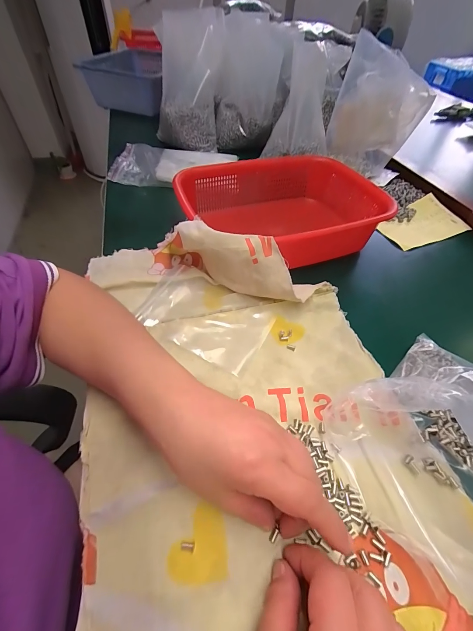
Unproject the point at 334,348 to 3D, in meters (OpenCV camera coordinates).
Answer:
(0.110, 0.036, 0.321)

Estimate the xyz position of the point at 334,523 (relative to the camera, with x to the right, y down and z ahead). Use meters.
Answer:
(0.058, 0.123, 0.170)

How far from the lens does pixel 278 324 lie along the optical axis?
1.091 ft

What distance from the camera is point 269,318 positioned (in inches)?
13.29

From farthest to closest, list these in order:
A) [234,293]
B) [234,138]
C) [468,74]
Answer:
[468,74], [234,138], [234,293]

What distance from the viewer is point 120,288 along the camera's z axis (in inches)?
14.15

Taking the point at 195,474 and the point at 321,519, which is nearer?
the point at 321,519

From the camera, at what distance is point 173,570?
0.628ft

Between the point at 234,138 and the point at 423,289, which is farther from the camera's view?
the point at 234,138

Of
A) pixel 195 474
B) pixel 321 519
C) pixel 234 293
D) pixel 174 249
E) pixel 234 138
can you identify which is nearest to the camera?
pixel 321 519

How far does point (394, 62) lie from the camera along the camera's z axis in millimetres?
457

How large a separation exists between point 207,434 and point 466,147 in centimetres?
109.1

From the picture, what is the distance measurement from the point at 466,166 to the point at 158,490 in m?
1.09

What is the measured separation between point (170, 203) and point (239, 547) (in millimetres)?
549

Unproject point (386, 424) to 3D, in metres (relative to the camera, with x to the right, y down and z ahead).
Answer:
(0.139, 0.101, 0.266)

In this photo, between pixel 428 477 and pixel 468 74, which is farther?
pixel 468 74

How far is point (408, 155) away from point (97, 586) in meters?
1.30

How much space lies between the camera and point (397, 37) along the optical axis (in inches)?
35.31

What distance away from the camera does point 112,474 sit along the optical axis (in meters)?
0.23

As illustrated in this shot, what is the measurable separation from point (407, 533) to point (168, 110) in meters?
0.76

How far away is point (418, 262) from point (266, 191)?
0.33m

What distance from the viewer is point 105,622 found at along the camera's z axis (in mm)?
172

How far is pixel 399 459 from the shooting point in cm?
24.7
